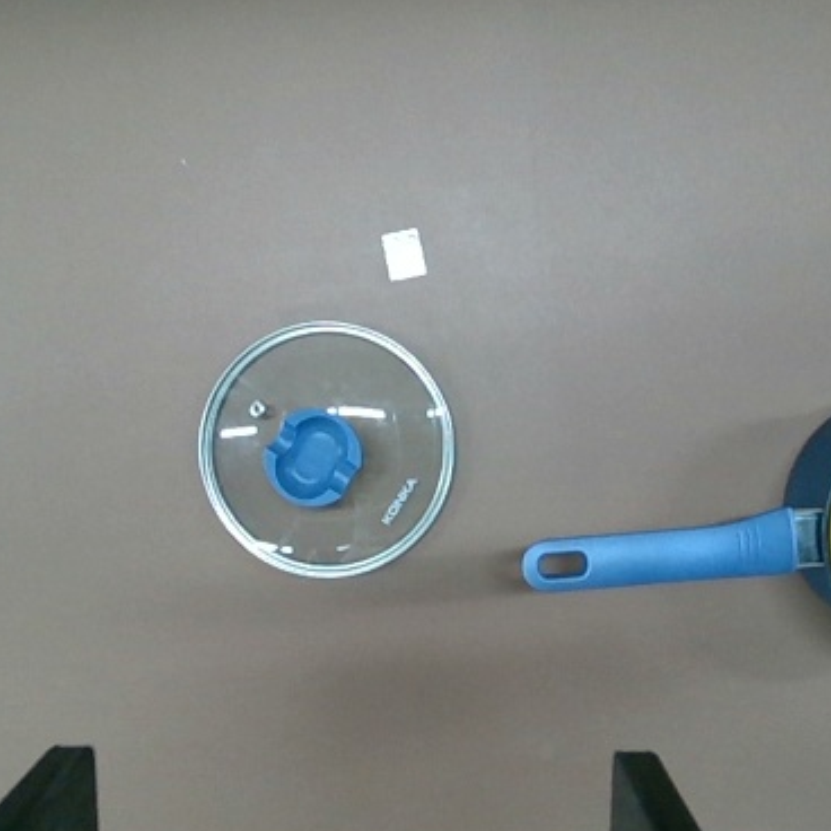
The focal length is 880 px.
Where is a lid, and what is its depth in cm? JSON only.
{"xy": [328, 450], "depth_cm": 54.5}
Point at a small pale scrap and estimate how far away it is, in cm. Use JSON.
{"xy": [403, 245], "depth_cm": 58.1}
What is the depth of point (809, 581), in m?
0.559
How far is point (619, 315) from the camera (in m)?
0.577
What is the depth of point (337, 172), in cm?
58.0
